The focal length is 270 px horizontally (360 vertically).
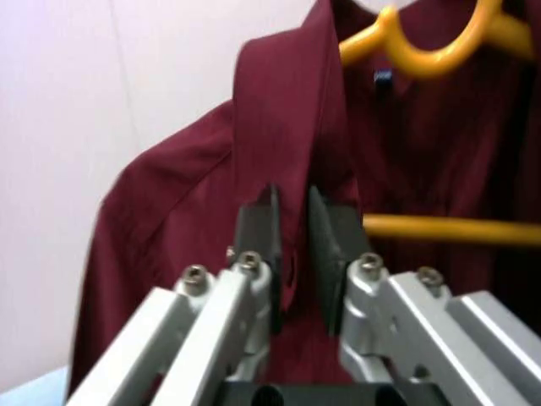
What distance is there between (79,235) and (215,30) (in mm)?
449

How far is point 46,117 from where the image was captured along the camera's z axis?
535mm

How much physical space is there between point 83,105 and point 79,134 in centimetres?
4.6

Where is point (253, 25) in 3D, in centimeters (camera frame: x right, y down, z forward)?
(-3.6, -32.6, 67.0)

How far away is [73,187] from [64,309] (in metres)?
0.183

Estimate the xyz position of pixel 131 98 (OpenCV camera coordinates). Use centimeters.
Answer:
(-29.5, -17.1, 59.3)

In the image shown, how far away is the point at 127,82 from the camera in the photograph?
0.589m

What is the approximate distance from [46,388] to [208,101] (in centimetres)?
52.3

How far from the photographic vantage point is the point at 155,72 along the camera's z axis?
1.988 ft

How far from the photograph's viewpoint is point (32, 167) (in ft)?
1.722

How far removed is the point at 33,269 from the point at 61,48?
32.8 cm

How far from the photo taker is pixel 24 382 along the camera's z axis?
51.4 centimetres

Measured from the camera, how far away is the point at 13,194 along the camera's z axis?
51.2 centimetres

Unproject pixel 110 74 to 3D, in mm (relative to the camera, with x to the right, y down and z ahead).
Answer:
(-331, -204, 576)

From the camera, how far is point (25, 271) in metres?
0.512

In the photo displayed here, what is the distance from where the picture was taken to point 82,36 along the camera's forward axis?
558mm

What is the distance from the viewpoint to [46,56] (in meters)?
0.537

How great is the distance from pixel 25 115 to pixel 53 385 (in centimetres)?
38.2
